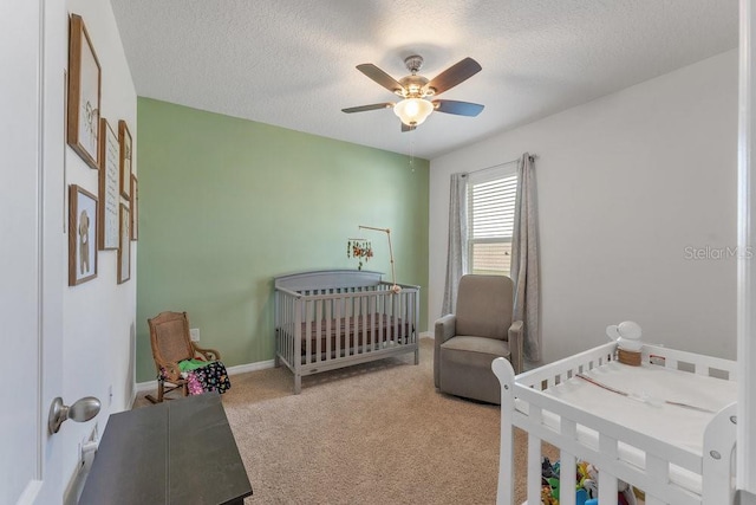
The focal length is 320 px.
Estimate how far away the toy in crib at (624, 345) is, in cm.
168.3
